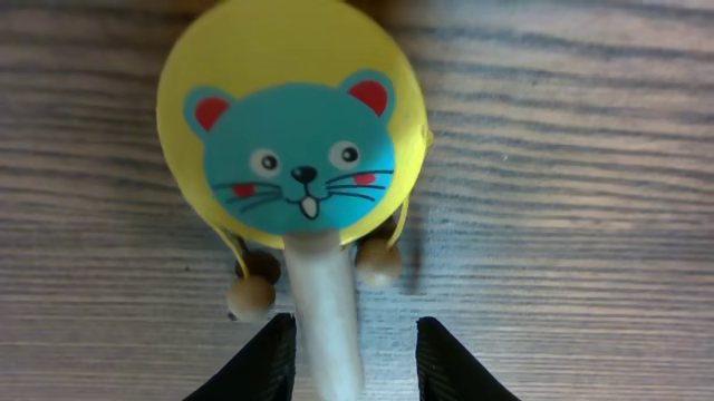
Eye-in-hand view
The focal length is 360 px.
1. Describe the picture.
A yellow toy rattle drum with a blue animal face, a white handle and beads on strings lies on a wood-grain surface, with two dark gripper jaws at the bottom edge.
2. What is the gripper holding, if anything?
The gripper isn't clearly holding anything; its open jaws are near the toy's white handle.
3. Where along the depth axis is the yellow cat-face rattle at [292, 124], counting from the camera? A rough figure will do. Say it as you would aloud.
Sixty-three millimetres.
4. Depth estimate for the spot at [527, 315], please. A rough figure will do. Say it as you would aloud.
One hundred ten millimetres.
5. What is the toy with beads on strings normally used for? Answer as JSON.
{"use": "making a rattling sound when its handle is twisted"}
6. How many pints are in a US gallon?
There are 8 US pints in a US gallon.
